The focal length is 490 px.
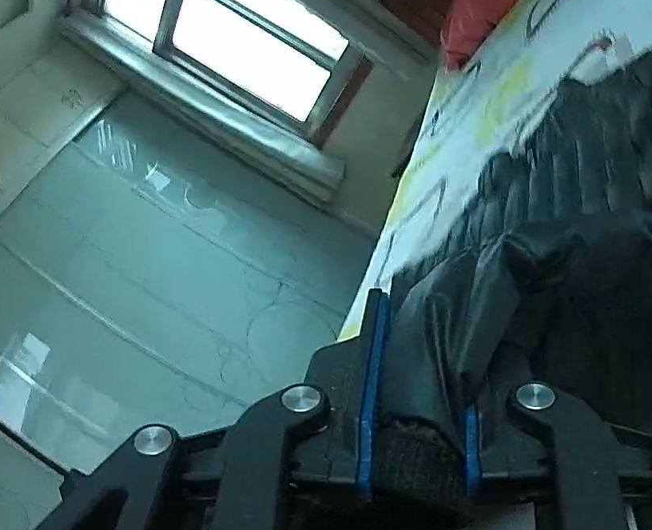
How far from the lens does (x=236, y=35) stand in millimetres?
2574

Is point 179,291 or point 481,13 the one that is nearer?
point 481,13

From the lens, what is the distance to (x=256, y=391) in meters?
2.455

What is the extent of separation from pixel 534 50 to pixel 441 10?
1.166 meters

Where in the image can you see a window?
(228, 18)

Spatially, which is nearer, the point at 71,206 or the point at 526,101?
the point at 526,101

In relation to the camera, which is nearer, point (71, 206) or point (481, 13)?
point (481, 13)

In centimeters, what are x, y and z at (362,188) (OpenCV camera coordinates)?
(21.6, -45.7, 292.4)

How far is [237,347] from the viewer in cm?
251.0

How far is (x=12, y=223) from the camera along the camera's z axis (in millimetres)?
2245

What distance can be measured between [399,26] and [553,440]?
2.219 m

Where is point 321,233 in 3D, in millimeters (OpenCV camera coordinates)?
(-27, -190, 3037)

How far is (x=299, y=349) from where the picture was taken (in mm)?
2667

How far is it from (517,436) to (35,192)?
9.333ft

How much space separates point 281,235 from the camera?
292.5 centimetres

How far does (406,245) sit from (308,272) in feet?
6.034

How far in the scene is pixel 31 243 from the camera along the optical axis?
2253mm

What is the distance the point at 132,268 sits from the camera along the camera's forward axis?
96.30 inches
